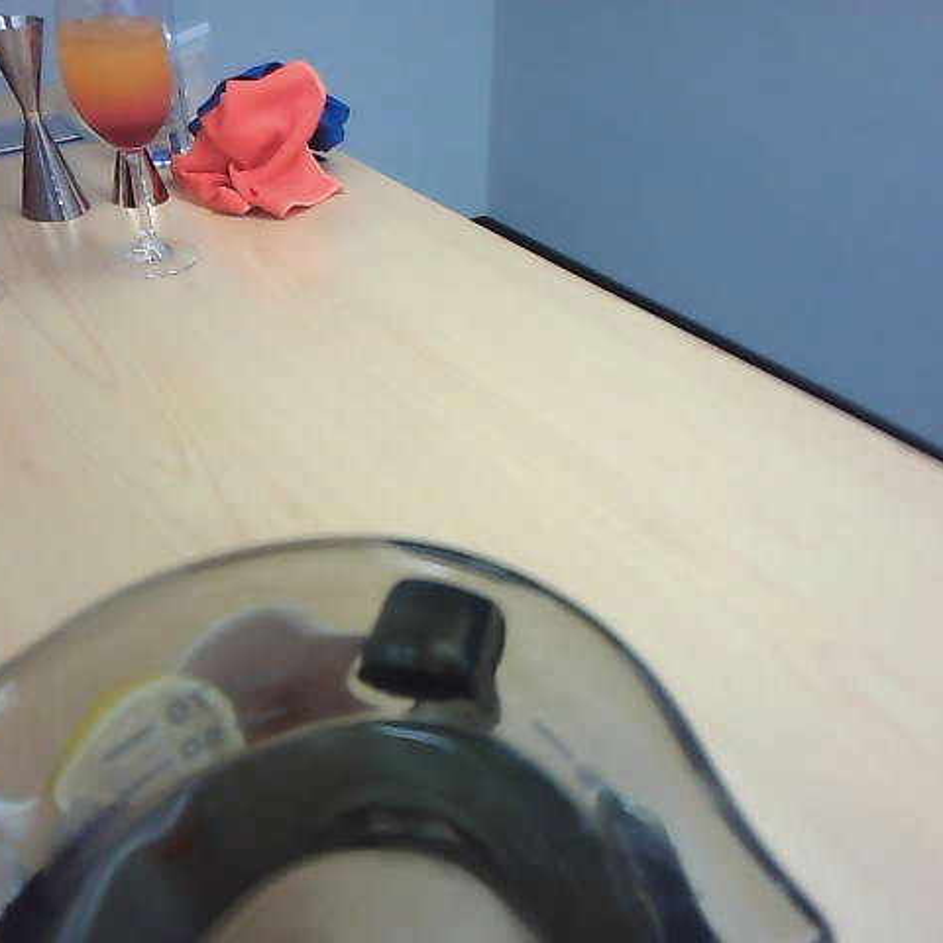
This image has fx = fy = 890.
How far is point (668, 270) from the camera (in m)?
2.147
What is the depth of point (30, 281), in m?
0.730
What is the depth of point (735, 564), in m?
0.483
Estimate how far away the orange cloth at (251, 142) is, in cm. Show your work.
Physical size ≈ 12.5 cm
Edge pixels: (242, 76), (262, 214)
Size in pixels = √((262 − 242)² + (214 − 76)²) = 139 px
Depth = focal length × physical size ÷ size in pixels = 890 × 12.5 ÷ 139 = 80.0 cm
